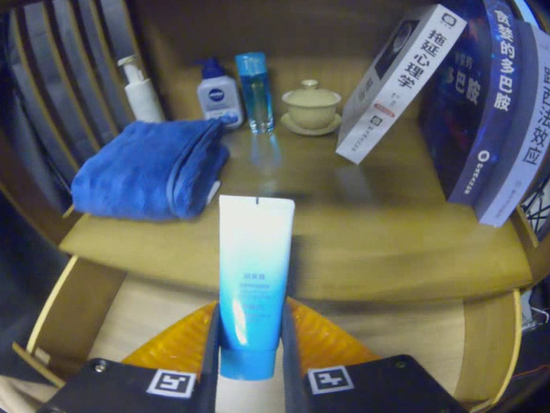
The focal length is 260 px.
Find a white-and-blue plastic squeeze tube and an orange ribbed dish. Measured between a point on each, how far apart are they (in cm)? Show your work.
White-and-blue plastic squeeze tube: at (254, 284), depth ~ 12.0 cm
Orange ribbed dish: at (182, 343), depth ~ 8.8 cm
Gap in the image plane ~ 3.5 cm
Depth gap = 12.0 - 8.8 = 3.2 cm
Distance = sqrt(gap in the image plane**2 + depth gap**2) = sqrt(3.5**2 + 3.2**2) = 4.7 cm
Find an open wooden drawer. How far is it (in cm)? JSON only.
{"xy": [79, 307], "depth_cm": 25.7}
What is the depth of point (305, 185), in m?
0.279
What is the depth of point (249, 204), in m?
0.121
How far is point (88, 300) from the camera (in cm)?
27.3
